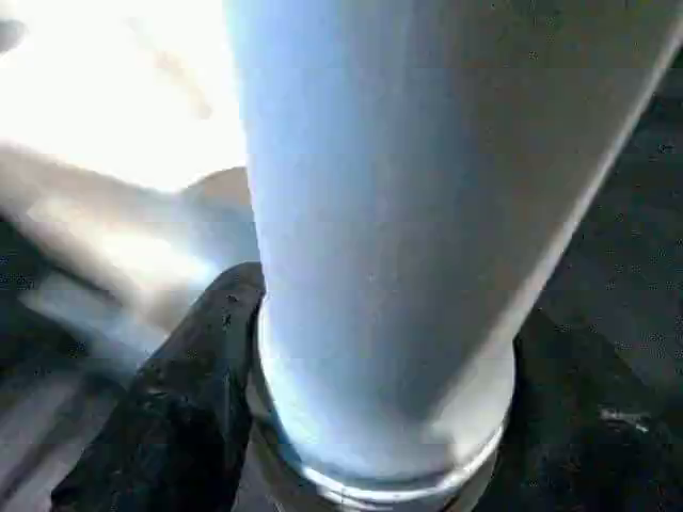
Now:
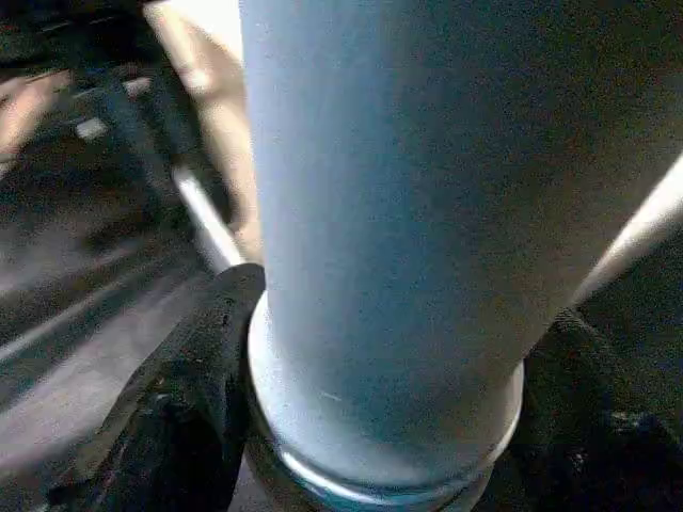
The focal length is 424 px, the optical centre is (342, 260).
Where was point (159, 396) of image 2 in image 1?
on the gripper
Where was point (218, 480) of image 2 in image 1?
on the gripper
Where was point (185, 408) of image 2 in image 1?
on the gripper
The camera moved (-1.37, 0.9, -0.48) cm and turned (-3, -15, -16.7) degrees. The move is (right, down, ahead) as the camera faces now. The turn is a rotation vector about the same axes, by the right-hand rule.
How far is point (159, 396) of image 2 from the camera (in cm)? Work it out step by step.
Same point in image 1: it moves with the camera, so can't triangulate
Estimated depth ≈ 6.4 cm
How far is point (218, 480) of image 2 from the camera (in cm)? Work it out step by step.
Same point in image 1: it moves with the camera, so can't triangulate
Estimated depth ≈ 6.8 cm
